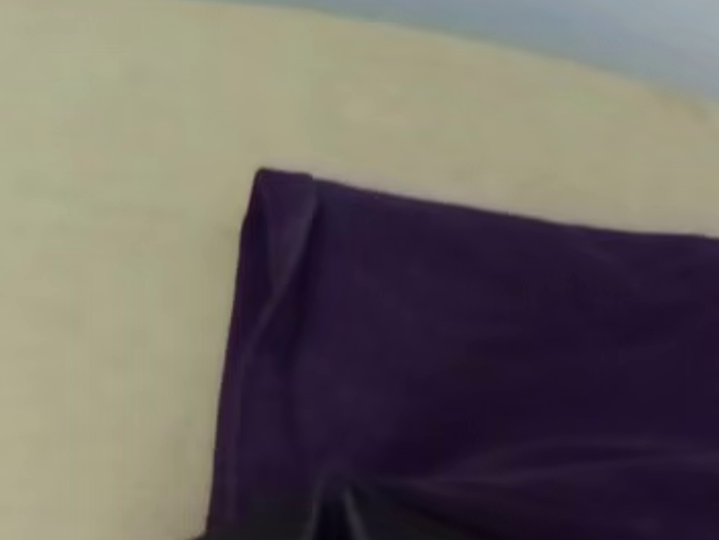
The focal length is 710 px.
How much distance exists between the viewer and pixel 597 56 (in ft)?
1.317

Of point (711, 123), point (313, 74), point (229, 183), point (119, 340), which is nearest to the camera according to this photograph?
point (119, 340)

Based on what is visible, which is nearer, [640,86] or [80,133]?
[80,133]

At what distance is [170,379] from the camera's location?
0.202 m

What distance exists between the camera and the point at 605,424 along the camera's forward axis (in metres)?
0.212

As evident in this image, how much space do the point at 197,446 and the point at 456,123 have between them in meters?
0.181

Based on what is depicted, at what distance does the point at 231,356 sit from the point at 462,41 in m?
0.217

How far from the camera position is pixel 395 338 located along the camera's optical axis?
21.3cm

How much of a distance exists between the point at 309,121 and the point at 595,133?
0.139 m

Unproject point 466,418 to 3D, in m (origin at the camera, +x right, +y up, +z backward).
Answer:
(0.032, -0.043, -0.202)

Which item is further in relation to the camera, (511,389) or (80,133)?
(80,133)

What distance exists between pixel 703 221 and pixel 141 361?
0.252 metres

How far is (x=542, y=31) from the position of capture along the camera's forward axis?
38.7 centimetres

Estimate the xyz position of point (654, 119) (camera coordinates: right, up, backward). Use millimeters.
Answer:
(155, 81, -343)

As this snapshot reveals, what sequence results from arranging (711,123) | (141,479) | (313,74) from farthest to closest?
1. (711,123)
2. (313,74)
3. (141,479)

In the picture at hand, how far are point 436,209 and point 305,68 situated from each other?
0.335ft

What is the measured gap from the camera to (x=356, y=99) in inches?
11.67

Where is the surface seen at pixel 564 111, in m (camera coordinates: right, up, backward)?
(0.099, 0.077, -0.326)

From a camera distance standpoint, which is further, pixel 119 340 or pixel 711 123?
pixel 711 123

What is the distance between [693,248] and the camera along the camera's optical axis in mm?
260

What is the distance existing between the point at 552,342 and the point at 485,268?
33mm

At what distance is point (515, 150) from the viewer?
0.299 metres

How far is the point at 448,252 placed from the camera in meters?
0.235
